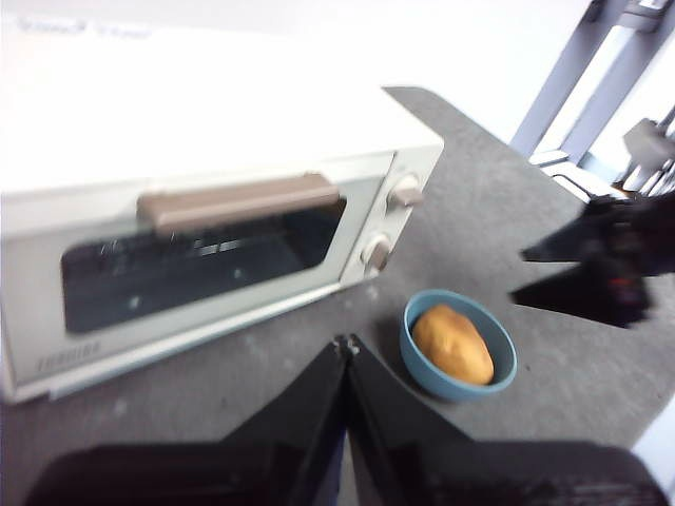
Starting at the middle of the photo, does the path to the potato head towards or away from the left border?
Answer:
away from
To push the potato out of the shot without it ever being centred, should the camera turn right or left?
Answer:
left
